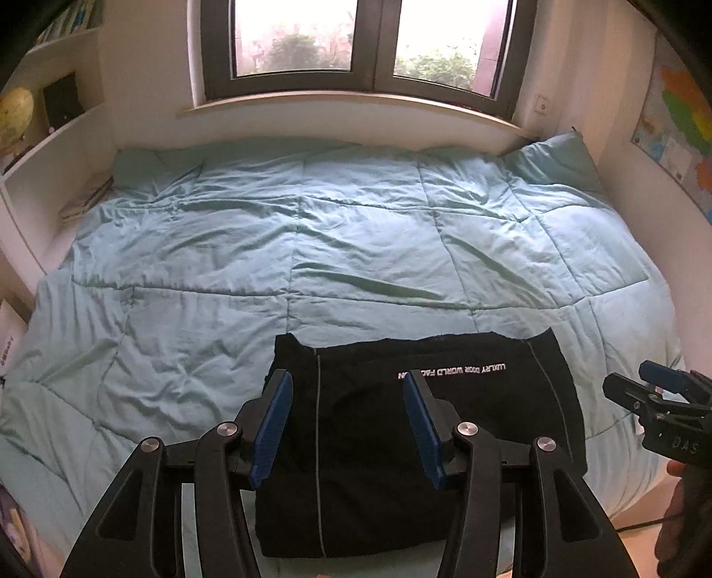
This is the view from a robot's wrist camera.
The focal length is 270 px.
(1) Where in the image can you see the pale blue quilt?
Solution: (356, 249)
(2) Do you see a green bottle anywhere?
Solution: no
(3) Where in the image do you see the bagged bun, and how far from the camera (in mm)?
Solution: There isn't a bagged bun in this view.
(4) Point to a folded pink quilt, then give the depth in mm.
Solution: I can't see the folded pink quilt here.
